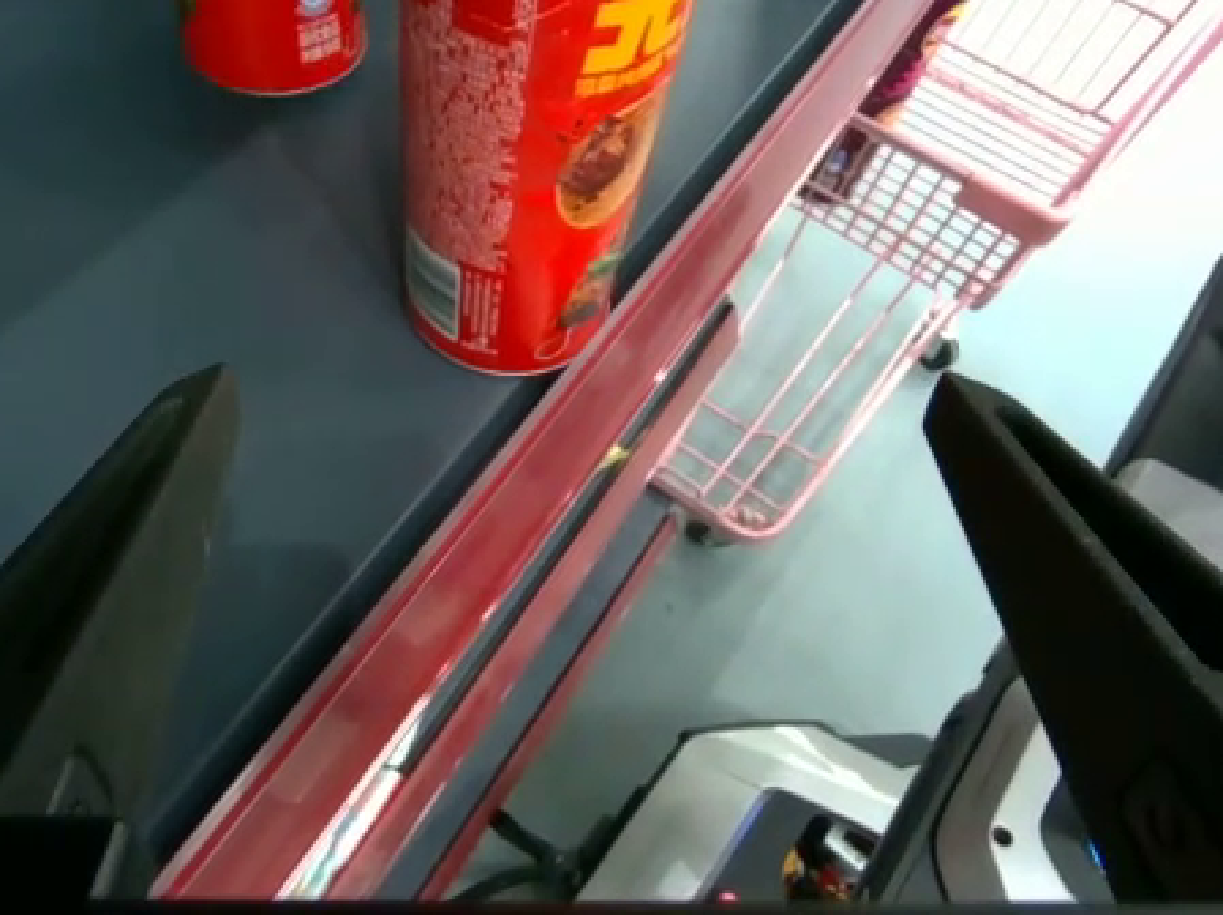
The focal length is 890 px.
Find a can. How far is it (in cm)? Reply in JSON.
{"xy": [543, 14], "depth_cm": 17.7}
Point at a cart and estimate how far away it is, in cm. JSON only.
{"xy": [943, 211], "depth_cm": 72.5}
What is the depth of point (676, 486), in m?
1.206
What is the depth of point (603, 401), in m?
0.289
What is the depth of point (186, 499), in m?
0.104
